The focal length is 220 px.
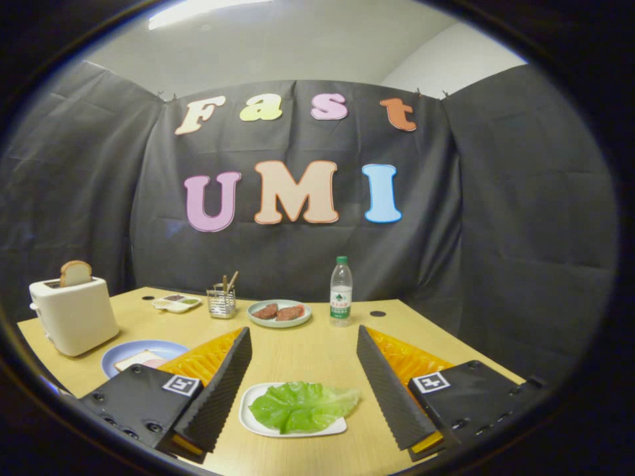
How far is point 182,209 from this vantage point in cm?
93.5

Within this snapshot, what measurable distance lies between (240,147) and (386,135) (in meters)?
0.75

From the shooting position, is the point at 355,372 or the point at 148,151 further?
the point at 148,151

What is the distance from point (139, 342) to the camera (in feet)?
1.00

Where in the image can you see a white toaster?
(75, 317)

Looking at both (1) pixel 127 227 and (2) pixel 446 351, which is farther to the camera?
(1) pixel 127 227

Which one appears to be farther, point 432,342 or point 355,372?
point 432,342

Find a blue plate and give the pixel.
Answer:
(118,354)

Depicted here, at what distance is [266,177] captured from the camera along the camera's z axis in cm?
94.8

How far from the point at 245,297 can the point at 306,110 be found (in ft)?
3.71

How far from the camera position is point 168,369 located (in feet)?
0.23

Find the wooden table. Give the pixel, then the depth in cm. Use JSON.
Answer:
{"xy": [303, 357], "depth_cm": 41.8}

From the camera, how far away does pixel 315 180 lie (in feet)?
3.13

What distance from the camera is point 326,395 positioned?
9.94 inches

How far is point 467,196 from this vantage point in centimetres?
90.2

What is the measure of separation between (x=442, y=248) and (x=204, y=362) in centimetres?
107.3

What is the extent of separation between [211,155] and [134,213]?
57.2 centimetres

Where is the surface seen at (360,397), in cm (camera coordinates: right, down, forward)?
(7.9, 31.4, 26.9)

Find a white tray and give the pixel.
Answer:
[251,423]

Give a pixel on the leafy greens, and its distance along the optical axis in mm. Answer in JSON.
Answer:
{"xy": [302, 406], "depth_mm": 223}

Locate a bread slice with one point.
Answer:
(75, 272)

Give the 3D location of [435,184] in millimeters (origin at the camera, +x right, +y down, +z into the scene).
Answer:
(577, -303, 921)

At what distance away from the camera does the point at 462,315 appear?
0.85 metres
